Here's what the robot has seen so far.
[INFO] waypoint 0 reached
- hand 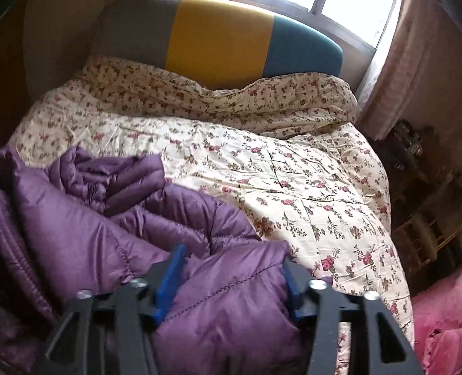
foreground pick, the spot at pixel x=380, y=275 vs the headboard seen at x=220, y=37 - The spot at pixel x=380, y=275.
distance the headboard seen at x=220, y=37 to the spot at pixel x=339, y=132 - 60.2 cm.
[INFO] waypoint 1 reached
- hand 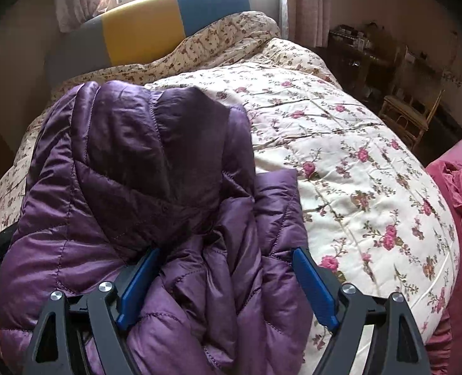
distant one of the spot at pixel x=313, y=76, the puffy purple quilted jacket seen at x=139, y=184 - The spot at pixel x=313, y=76.
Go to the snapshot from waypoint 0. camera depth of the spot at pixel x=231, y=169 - 40.2 cm.
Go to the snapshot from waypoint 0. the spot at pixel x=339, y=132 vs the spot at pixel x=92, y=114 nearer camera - The spot at pixel x=92, y=114.
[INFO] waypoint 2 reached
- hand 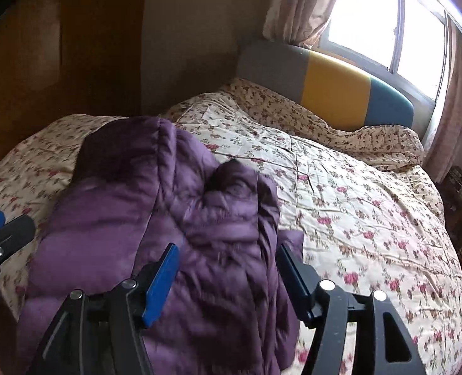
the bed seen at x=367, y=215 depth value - 31.8 cm.
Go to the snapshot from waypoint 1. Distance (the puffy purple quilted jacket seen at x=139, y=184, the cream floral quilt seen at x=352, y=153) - 24.5 cm.
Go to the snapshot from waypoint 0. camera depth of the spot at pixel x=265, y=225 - 24.5 cm.
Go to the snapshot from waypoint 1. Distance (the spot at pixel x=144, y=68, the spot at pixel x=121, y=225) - 84.0 cm.
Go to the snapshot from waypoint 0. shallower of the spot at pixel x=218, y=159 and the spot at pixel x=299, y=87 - The spot at pixel x=218, y=159.
